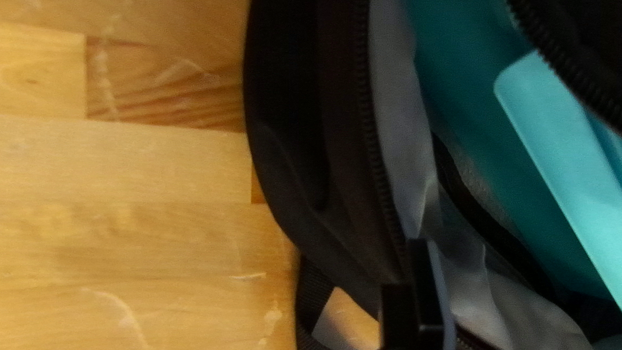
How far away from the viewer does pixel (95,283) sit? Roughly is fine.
about 0.20 m
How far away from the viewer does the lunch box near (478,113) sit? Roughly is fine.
about 0.22 m
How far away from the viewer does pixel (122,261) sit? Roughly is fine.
about 0.20 m
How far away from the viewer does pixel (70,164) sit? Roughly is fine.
about 0.20 m
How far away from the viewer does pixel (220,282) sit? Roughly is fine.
about 0.22 m
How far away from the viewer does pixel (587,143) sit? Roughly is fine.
about 0.20 m
